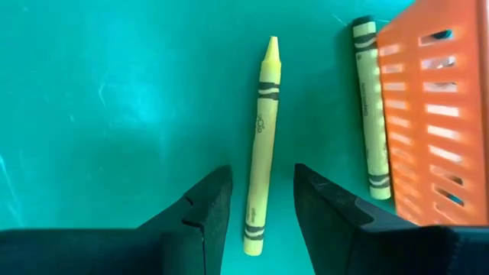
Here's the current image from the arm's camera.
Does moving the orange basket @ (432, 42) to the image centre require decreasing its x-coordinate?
yes
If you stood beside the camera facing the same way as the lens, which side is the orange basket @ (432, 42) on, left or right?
right
